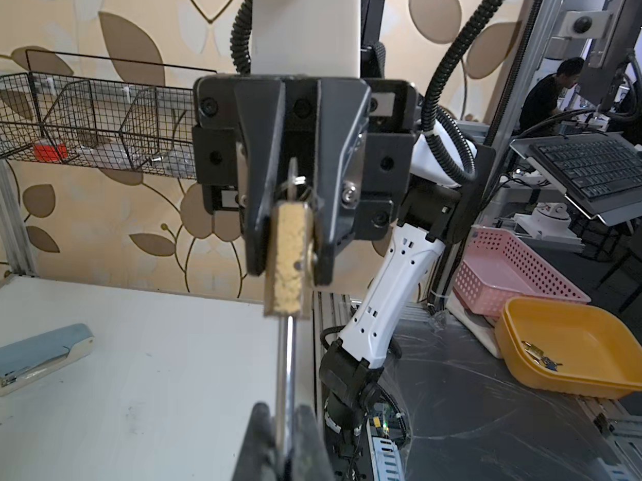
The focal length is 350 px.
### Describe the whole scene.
A white and black robot arm stands in front of a wall with a leaf pattern, its gripper holding a small brass-coloured object with a metal rod pointing down towards the camera's own gripper. On the left are a white tabletop with a light blue stapler and a black wire basket on the wall. On the right are a pink plastic basket, a yellow tray with some small metal items, a keyboard and a person in the background.

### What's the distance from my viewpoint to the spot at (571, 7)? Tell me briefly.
Close to 59.7 centimetres.

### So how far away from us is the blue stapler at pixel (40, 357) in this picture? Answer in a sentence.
The camera is 53.5 centimetres from the blue stapler at pixel (40, 357).

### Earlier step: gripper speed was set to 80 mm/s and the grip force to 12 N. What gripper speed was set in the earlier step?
80 mm/s

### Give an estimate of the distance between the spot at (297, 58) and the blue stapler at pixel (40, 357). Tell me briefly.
About 65.4 centimetres, straight-line.

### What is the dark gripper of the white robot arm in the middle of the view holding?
A small brass-coloured block with a metal rod

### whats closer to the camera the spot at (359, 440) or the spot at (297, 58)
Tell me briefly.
the spot at (297, 58)

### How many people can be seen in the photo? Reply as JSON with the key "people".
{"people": 1}

